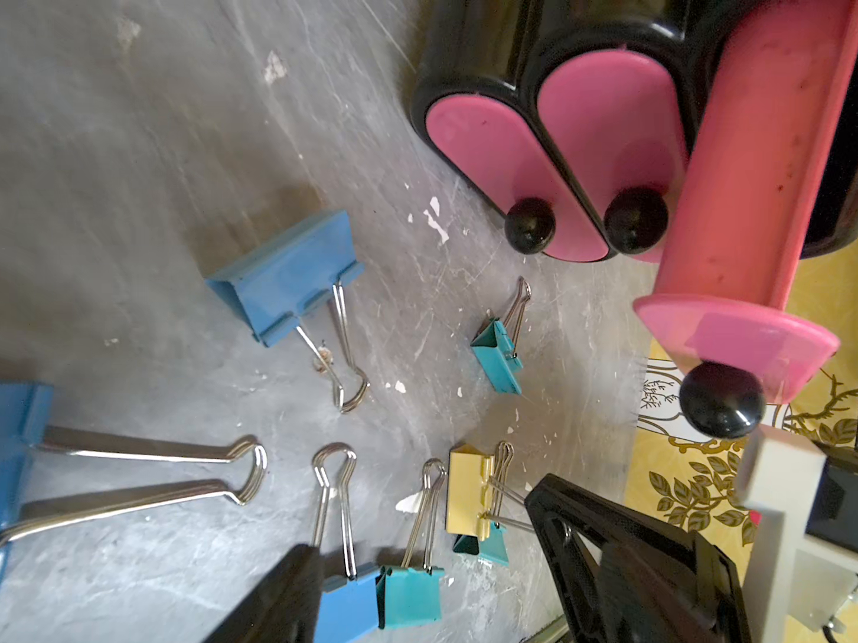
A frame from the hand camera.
> Would the gripper have to move left or right to meet the blue clip at pixel (345, 614)? Use a full sentence.
To center on the blue clip at pixel (345, 614), the arm must translate left.
> right shift needed to reach the teal clip at pixel (411, 597)? Yes or no?
No.
> What's the image-vertical offset of the teal clip at pixel (411, 597) from the gripper's line in the wrist camera? Round it. Use a full sentence.
In the tool frame, the up-or-down offset from the tool line to the teal clip at pixel (411, 597) is 12cm down.
